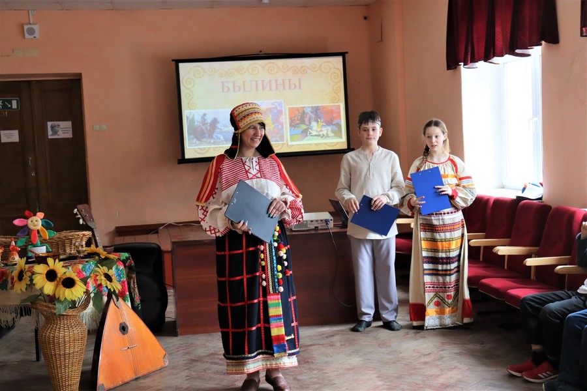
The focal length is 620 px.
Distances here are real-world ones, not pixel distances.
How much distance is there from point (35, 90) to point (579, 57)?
5.75 m

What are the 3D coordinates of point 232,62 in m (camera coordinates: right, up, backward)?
(-0.70, 1.53, -7.16)

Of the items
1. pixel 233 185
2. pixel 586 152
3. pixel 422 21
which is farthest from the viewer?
pixel 422 21

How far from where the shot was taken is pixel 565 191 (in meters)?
4.31

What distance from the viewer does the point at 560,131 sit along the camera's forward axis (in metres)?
4.33

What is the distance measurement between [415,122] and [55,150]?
13.6 ft

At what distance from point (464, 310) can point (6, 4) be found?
18.4ft

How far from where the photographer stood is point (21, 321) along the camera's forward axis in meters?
5.34

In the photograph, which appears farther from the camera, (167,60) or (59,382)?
(167,60)

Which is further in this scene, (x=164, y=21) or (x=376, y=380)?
(x=164, y=21)

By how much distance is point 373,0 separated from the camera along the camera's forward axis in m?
7.41

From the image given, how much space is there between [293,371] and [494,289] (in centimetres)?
142

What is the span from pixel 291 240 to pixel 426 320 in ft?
3.76

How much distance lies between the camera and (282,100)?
7.27 metres

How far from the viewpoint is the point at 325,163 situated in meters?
7.69

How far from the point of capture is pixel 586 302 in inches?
130

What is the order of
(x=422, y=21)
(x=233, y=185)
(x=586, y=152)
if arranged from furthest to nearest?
1. (x=422, y=21)
2. (x=586, y=152)
3. (x=233, y=185)

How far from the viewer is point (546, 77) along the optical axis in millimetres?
4457

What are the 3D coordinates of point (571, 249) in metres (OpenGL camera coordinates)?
(1.74, -0.34, -3.90)

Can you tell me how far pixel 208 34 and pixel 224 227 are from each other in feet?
15.0

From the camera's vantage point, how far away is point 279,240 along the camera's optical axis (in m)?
3.35

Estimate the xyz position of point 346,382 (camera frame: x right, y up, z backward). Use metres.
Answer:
(0.30, -1.07, -3.56)

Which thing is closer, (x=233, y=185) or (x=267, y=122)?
(x=233, y=185)
